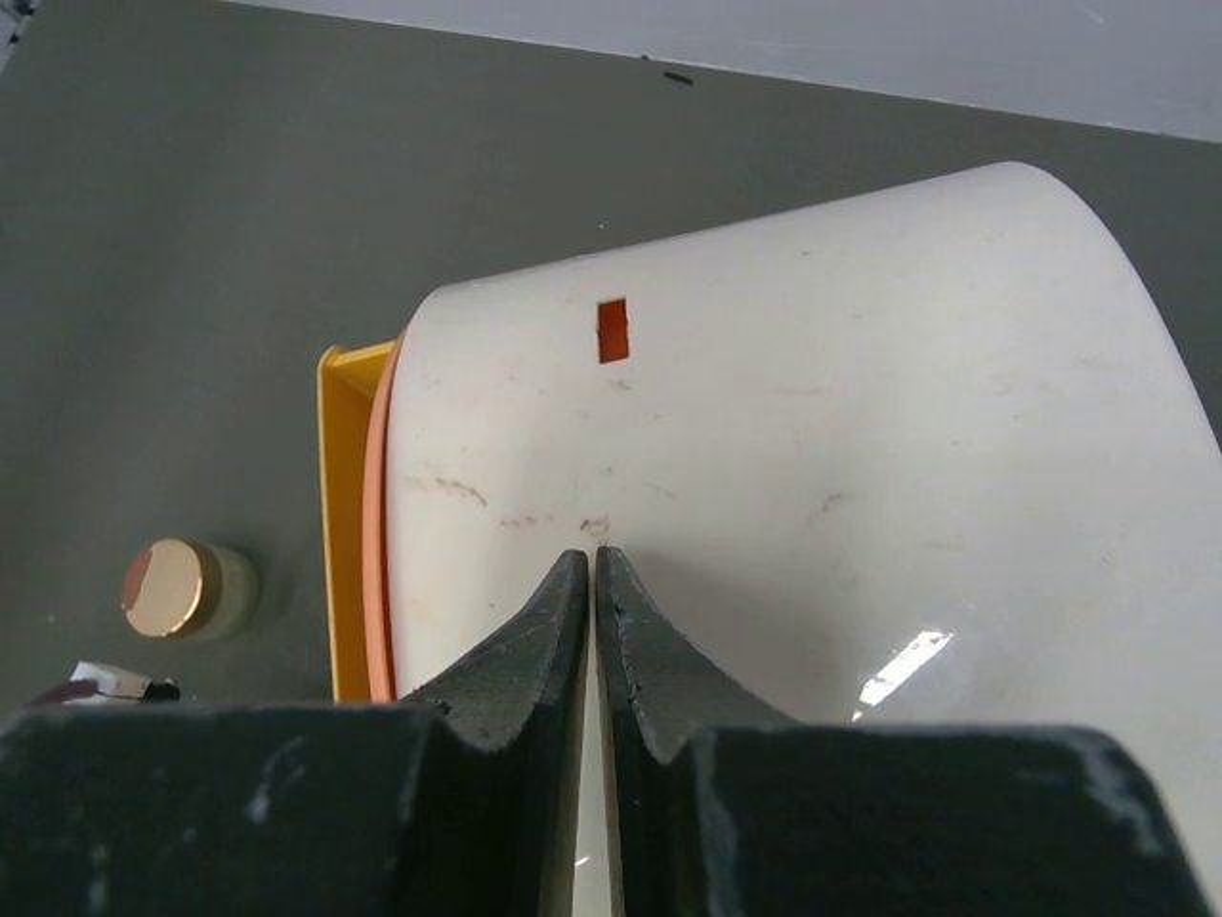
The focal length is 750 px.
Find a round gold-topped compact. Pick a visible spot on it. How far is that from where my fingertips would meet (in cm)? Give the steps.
Where the fingertips would meet: pixel (592, 566), depth: about 14.9 cm
Round gold-topped compact: pixel (172, 587), depth: about 41.7 cm
Forward = object depth - fingertip depth = 41.7 - 14.9 = 26.8 cm
Right of the fingertips: about -24.3 cm
Down from the fingertips: about 4.9 cm
Distance = sqrt(forward^2 + right^2 + down^2) = sqrt(26.8^2 + (-24.3)^2 + 4.9^2) = 36.5 cm
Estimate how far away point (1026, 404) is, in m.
0.141
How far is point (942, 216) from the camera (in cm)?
16.7
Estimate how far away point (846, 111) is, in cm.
43.5
